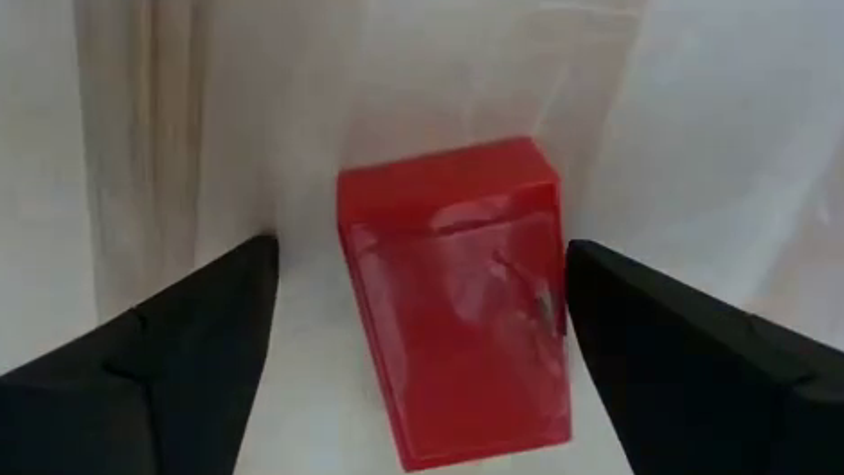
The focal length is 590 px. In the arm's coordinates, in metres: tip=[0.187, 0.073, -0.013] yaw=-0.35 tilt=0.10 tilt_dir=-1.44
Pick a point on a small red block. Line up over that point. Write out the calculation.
Small red block: pixel (457, 295)
Spot straight below the gripper: (424, 263)
Error right in the picture: about 0.004 m
Error up in the picture: about -0.001 m
Picture right, in the arm's axes = (cos(yaw), sin(yaw)) = (cos(-0.35), sin(-0.35)) = (0.939, -0.343)
Picture up, in the arm's axes = (-sin(yaw), cos(yaw)) = (0.343, 0.939)
Move = error right * picture right + error up * picture up = 0.004 * (0.939, -0.343) + (-0.001) * (0.343, 0.939) = (0.003, -0.002) m
New position = tip + move = (0.187, 0.073) + (0.003, -0.002) = (0.190, 0.071) m
Length of the move = sqrt(0.003^2 + (-0.002)^2) = 0.004 m
Lined up to begin with (within 0.02 m)? 0.004 < 0.02, so yes
